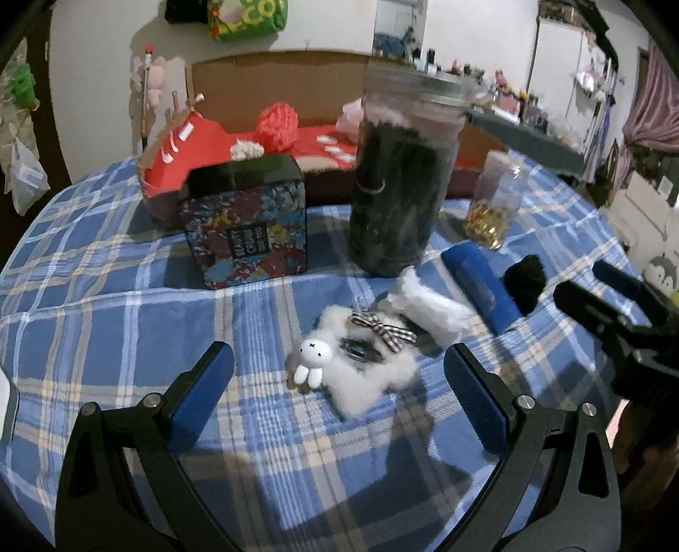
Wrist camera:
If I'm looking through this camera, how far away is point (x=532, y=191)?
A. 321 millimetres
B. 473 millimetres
A.
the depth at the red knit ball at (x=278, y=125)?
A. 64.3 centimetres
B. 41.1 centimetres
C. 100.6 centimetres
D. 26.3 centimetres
D.
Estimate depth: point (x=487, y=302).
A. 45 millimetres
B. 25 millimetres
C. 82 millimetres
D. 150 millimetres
D.
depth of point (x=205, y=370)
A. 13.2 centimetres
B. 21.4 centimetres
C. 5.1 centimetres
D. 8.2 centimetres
D.
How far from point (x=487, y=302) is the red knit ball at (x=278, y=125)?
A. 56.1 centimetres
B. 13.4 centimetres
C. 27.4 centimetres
C.
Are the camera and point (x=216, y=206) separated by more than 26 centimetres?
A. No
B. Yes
A.
